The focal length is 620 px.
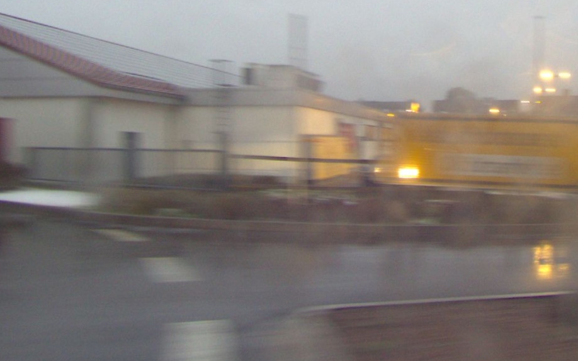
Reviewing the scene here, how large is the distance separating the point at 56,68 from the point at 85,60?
4.93 m

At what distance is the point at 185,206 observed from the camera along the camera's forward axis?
1249cm

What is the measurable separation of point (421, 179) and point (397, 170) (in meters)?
0.19

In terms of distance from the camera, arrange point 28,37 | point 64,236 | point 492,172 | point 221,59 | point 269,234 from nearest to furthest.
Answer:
point 492,172 < point 269,234 < point 64,236 < point 221,59 < point 28,37

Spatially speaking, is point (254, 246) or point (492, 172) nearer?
point (492, 172)

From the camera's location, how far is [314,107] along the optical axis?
29.2 meters

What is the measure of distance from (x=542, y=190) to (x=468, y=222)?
24.5ft

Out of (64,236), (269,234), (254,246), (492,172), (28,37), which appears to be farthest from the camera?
(28,37)

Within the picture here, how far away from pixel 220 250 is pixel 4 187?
767 centimetres

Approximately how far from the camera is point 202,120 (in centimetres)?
2802

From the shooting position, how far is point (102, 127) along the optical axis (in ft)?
77.5

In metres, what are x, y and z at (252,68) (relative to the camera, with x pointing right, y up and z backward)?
(-1.73, 5.40, -31.27)

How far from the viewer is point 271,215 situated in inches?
474

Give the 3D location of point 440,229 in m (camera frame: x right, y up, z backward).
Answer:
(2.64, -0.83, -10.59)

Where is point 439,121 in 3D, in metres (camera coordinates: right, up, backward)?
(1.08, 0.41, -4.31)

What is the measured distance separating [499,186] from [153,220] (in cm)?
849

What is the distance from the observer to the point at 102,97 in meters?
23.6

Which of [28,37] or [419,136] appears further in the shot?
[28,37]

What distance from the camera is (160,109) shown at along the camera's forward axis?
27.4 metres

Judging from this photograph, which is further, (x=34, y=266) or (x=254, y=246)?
(x=34, y=266)

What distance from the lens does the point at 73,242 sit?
2311 cm

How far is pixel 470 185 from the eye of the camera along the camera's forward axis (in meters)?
4.28

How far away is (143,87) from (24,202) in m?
12.1
